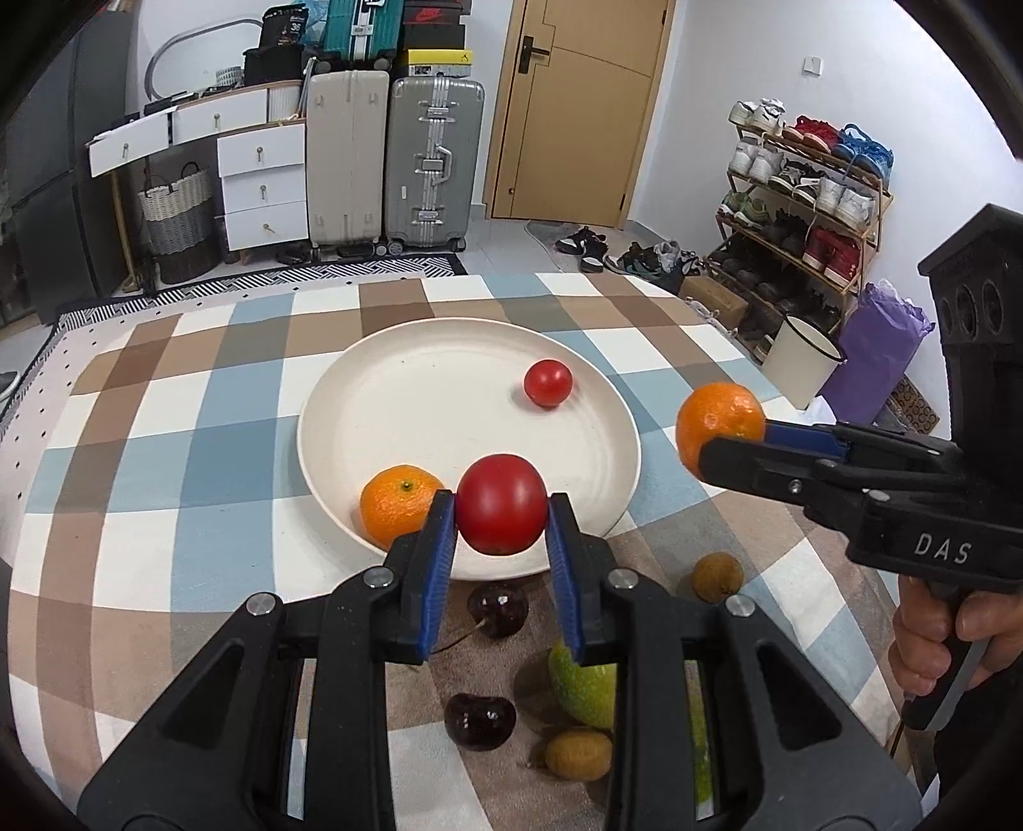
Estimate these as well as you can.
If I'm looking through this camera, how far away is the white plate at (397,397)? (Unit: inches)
roughly 12.3 inches
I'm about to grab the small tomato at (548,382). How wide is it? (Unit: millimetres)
roughly 41 millimetres
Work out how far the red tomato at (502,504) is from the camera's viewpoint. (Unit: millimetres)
roughly 112 millimetres
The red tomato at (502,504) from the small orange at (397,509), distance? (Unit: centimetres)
roughly 10.9 centimetres
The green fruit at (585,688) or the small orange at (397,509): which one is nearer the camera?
the green fruit
